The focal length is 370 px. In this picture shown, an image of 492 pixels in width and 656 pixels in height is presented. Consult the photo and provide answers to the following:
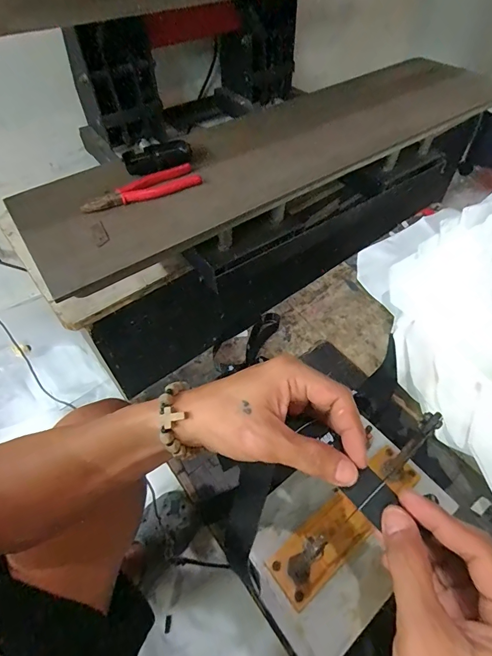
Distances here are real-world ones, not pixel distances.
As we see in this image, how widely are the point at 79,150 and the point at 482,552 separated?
43.09 inches

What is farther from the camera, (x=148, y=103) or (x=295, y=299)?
(x=148, y=103)

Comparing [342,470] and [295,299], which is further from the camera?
[295,299]

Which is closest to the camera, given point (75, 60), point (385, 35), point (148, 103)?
point (75, 60)

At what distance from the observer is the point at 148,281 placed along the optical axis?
61.7cm

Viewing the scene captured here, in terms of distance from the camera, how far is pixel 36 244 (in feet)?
1.66

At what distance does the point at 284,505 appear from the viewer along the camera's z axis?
0.34 m

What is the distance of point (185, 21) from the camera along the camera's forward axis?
741 millimetres

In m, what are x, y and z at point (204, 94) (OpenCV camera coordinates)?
(-0.121, -0.673, 1.024)

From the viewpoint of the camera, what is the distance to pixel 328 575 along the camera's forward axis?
0.982ft

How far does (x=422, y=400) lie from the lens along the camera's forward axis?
0.49 meters

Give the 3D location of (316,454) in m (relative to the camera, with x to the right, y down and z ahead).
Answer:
(0.045, 0.081, 0.240)

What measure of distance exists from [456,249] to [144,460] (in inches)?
20.11

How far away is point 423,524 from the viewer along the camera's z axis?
0.23 m

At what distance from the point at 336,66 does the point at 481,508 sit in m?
1.57

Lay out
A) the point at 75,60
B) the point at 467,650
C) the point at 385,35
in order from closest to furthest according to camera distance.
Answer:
the point at 467,650 → the point at 75,60 → the point at 385,35

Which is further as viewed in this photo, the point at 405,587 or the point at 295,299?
the point at 295,299

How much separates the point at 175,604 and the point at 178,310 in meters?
0.55

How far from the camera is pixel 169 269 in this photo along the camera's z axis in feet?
2.07

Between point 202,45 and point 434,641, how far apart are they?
1087 mm

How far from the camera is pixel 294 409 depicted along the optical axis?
0.29 m

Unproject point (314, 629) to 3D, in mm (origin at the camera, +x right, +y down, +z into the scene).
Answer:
(51, 223, 281)
